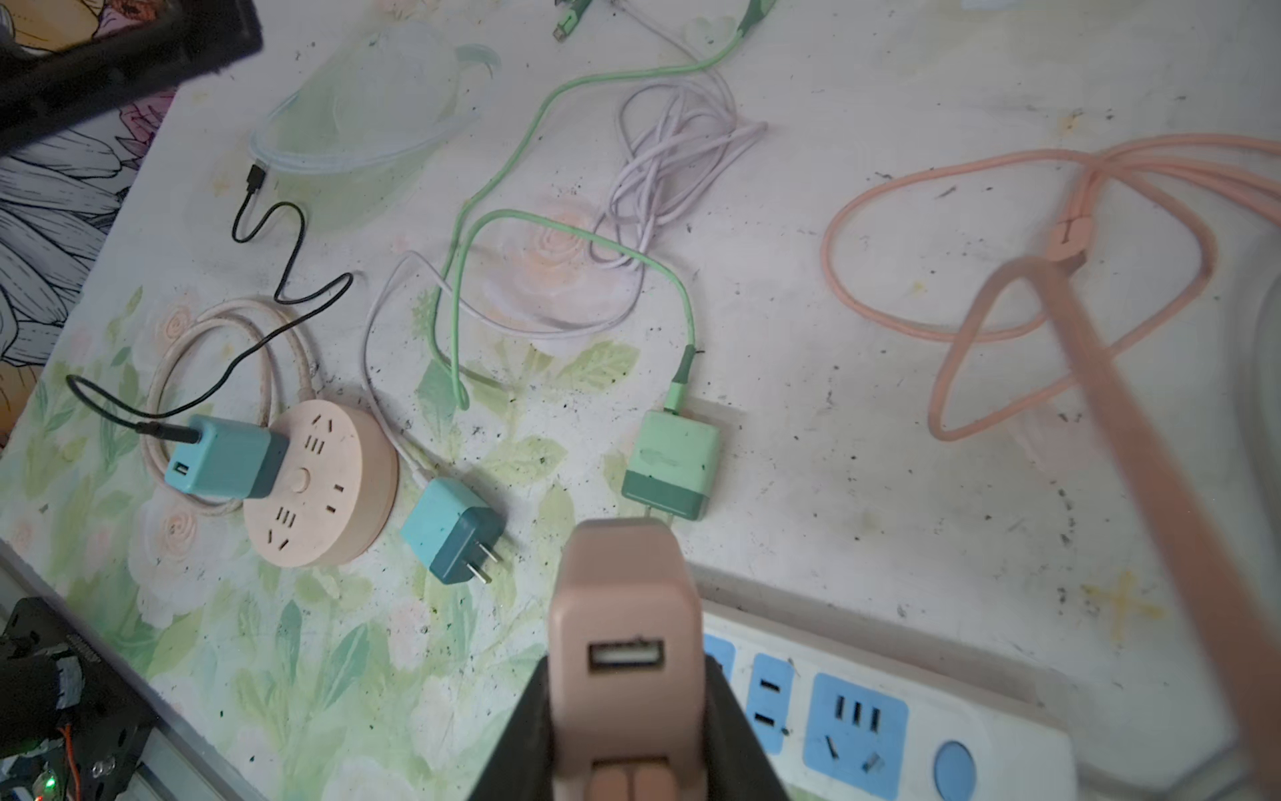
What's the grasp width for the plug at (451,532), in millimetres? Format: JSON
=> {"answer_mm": 56}
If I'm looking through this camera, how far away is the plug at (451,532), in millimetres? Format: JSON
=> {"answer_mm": 250}
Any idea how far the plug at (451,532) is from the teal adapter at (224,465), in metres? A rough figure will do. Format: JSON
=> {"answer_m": 0.14}
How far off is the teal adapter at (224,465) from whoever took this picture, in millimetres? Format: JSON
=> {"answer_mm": 263}
